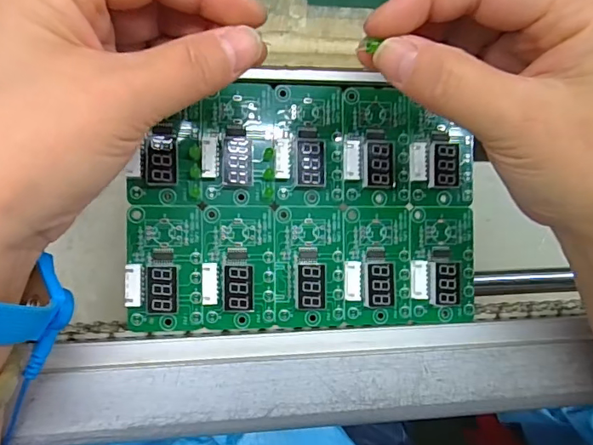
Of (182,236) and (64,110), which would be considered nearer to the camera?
(64,110)

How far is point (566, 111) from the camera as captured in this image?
6.35 inches

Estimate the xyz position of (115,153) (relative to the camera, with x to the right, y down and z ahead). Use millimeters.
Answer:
(-57, -22, 150)

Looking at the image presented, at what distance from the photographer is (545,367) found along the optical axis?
260 mm

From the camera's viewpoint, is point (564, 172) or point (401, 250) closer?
point (564, 172)

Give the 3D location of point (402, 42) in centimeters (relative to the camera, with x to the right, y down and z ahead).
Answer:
(3.7, -6.3, 17.0)

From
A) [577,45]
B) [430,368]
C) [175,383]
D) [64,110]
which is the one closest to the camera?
[64,110]

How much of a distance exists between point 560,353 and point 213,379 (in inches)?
7.34

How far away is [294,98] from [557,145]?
0.130 metres

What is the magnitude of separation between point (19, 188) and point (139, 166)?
0.099 meters

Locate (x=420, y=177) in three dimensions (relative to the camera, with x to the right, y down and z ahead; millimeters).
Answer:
(66, -24, 257)

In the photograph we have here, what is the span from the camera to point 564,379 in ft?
0.859

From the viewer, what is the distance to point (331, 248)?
252 millimetres

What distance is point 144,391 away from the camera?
0.222m

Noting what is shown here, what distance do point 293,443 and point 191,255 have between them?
19.8 centimetres

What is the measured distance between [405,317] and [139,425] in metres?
0.145

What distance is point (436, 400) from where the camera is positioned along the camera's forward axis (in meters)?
0.248

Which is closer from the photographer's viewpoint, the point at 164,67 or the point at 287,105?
the point at 164,67

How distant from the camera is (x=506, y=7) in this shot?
0.535 feet

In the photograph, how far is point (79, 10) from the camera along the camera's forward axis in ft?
0.477

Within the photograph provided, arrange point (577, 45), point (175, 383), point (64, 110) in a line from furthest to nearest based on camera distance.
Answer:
1. point (175, 383)
2. point (577, 45)
3. point (64, 110)

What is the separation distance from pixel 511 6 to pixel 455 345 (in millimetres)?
166

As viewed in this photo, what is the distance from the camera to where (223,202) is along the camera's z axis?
0.243m
